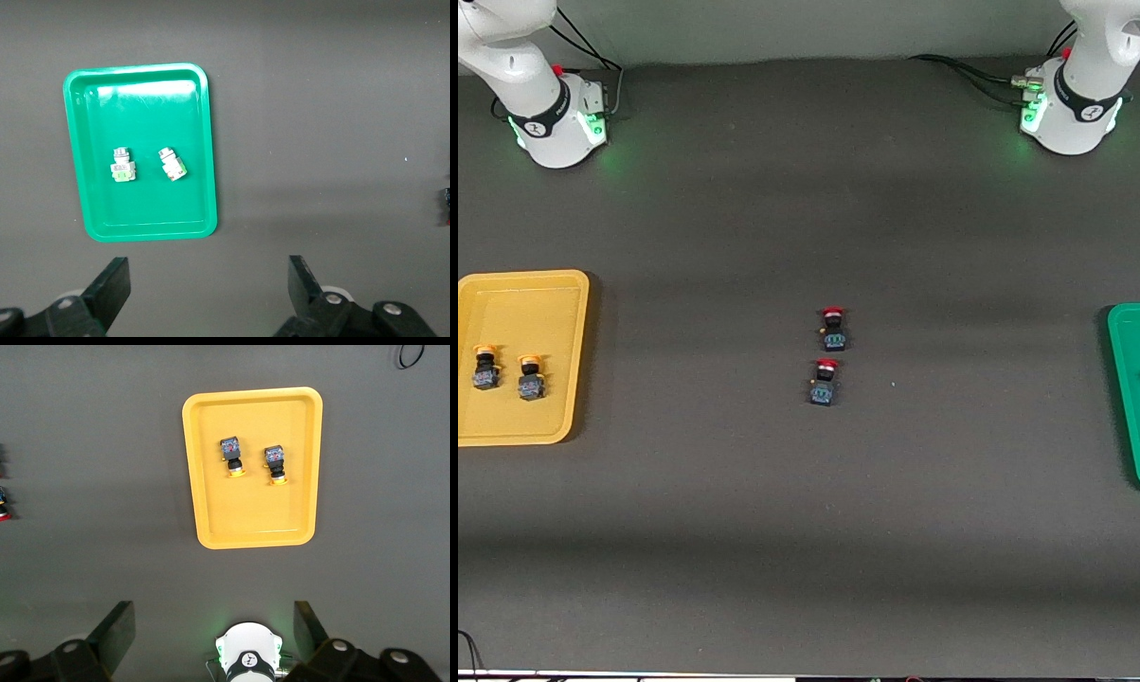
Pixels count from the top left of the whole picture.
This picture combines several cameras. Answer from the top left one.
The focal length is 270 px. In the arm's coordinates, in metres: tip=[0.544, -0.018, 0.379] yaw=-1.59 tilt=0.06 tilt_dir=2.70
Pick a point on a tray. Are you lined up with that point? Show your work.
Tray: pixel (140, 207)
Where the gripper would land: (227, 175)
Error right in the image ≈ -0.178 m
Error up in the image ≈ -0.064 m
Image right, in the arm's axes = (cos(yaw), sin(yaw)) = (cos(-1.59), sin(-1.59)) = (-0.019, -1.000)
Image up, in the arm's axes = (-sin(yaw), cos(yaw)) = (1.000, -0.019)
Move = error right × image right + error up × image up = -0.178 × (-0.019, -1.000) + (-0.064) × (1.000, -0.019) = (-0.061, 0.179) m
Goal = tip + move = (0.544, -0.018) + (-0.061, 0.179) = (0.483, 0.161) m
Length of the move = √((-0.061)² + 0.179²) = 0.189 m
Lined up (within 0.02 m)? 0.189 ≥ 0.02, so no
